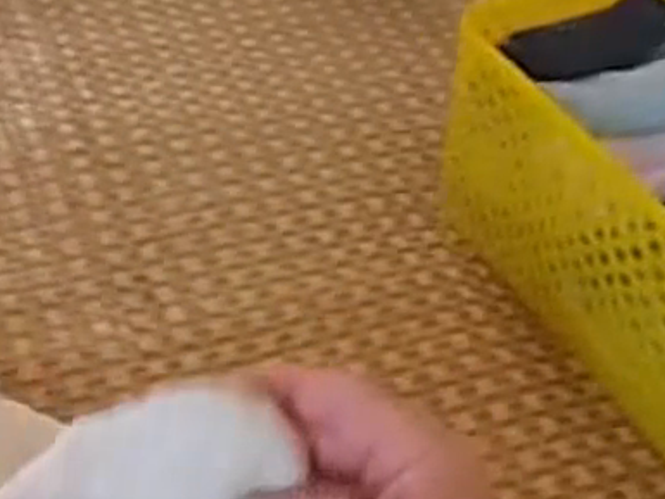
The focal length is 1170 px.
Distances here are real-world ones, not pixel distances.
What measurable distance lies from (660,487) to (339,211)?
0.21 metres

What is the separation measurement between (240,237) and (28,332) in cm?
12.5

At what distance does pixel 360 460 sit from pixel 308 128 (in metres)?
0.27

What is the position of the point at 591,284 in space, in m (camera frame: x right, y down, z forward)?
(0.117, 0.016, 0.545)

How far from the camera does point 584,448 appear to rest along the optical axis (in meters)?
0.54

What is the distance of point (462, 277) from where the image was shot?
0.61 meters

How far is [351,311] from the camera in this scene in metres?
0.58

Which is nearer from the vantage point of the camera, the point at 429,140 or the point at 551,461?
the point at 551,461

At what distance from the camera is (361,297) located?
1.923 feet

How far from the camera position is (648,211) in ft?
1.65

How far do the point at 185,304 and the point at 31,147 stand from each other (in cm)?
13.9

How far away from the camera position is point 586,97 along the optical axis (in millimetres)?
576

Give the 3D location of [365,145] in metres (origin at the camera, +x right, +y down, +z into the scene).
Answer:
(0.018, -0.058, 0.667)

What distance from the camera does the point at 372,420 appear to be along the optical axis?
0.44 meters

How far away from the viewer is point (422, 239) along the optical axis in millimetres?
624

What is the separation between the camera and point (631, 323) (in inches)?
20.85

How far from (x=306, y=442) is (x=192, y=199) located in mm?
204

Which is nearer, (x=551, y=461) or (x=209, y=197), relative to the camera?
(x=551, y=461)

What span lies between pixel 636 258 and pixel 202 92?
0.932 ft

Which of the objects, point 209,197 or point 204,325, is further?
point 209,197

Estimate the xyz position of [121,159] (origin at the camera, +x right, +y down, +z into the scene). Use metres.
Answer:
(-0.114, -0.049, 0.629)
